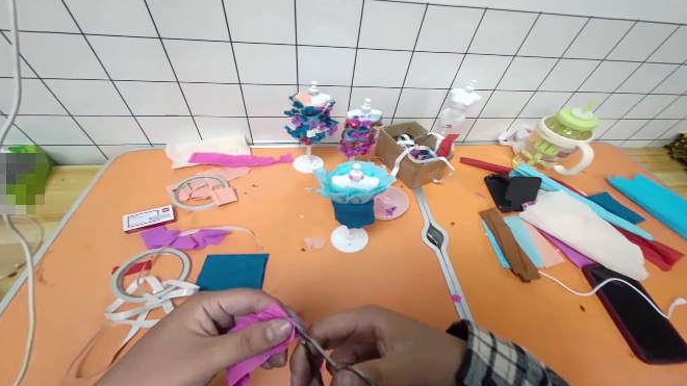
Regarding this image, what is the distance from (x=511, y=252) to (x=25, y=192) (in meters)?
0.886

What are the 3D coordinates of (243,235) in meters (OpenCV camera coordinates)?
(-0.160, 0.085, 0.582)

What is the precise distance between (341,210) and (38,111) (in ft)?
1.992

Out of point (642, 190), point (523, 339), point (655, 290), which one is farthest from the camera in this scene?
point (642, 190)

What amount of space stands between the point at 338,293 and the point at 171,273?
24.3 cm

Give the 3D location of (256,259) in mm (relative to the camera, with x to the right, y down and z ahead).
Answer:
(-130, 128, 554)

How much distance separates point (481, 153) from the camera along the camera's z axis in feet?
2.418

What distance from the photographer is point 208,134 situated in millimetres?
666

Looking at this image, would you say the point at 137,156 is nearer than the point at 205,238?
No

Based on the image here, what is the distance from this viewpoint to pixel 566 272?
564mm

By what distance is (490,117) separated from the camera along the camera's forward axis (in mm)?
692

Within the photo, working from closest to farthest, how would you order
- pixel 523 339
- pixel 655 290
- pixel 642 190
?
pixel 523 339 < pixel 655 290 < pixel 642 190

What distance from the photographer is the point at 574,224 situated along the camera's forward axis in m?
0.589

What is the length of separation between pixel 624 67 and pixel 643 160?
39.6 cm

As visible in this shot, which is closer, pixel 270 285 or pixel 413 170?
pixel 270 285

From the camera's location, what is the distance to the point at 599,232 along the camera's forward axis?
57.7cm

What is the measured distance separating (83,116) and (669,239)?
1.153 m

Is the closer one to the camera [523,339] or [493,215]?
[523,339]

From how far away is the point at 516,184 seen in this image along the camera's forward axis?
0.601 meters

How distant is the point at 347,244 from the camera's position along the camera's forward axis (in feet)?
1.902

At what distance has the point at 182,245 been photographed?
0.559m

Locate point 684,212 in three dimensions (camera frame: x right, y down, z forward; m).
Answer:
(0.723, 0.058, 0.649)

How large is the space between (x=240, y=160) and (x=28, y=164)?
0.386 metres
